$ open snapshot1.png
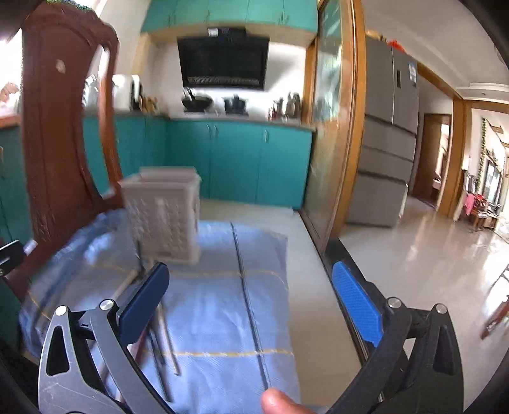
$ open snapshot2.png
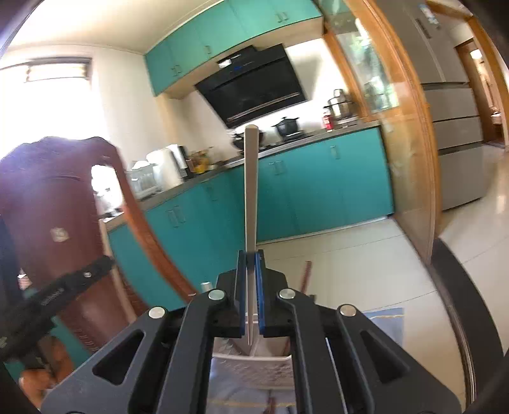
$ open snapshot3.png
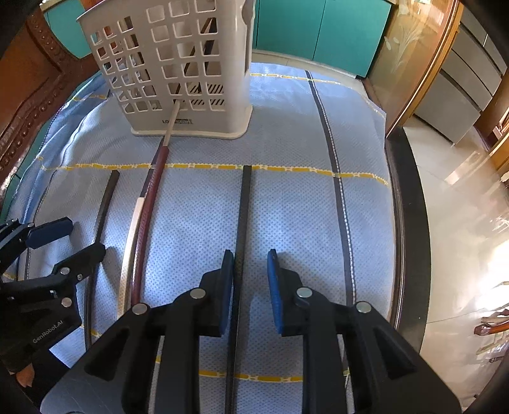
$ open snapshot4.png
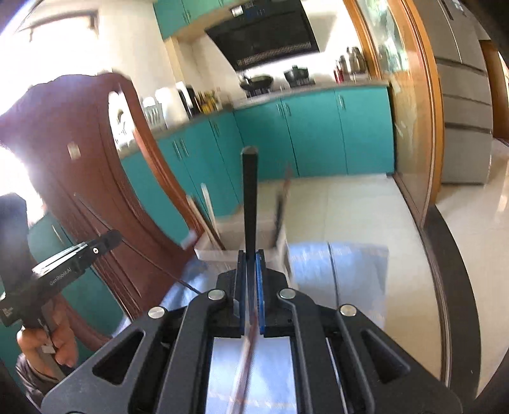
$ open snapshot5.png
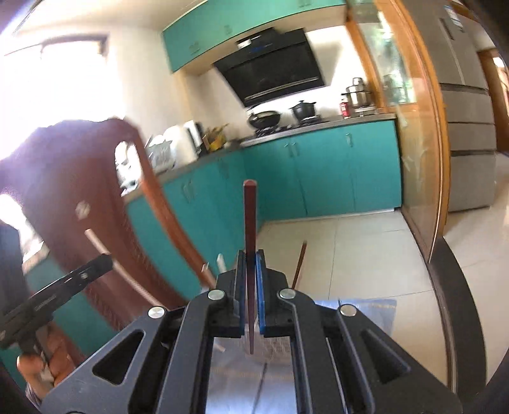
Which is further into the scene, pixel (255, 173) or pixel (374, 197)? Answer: pixel (255, 173)
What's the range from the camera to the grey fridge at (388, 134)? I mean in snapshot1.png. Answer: 132.9 centimetres
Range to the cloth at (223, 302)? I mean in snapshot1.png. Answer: 27.4 centimetres
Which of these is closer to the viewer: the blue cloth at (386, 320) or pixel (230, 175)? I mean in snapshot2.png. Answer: the blue cloth at (386, 320)
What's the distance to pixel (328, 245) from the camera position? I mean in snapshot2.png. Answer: 139.8 centimetres
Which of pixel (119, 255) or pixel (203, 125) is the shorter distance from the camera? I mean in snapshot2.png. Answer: pixel (119, 255)
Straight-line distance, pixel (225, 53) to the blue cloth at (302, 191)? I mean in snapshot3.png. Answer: 11.9 centimetres
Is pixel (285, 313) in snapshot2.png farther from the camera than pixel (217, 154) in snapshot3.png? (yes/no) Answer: no
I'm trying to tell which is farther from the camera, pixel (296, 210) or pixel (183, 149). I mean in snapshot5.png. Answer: pixel (296, 210)
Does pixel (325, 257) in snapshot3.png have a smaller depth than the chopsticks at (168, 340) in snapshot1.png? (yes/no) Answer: yes
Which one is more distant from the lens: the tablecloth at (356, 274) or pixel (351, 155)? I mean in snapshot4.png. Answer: pixel (351, 155)
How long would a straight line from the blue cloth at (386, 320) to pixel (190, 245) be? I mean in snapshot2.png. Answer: 100.9 centimetres
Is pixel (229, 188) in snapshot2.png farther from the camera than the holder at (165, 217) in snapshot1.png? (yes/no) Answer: yes
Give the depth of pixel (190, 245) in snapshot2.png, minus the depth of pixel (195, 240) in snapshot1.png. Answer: 70.7 centimetres
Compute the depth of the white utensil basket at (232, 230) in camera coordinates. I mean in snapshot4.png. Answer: 35.7 centimetres
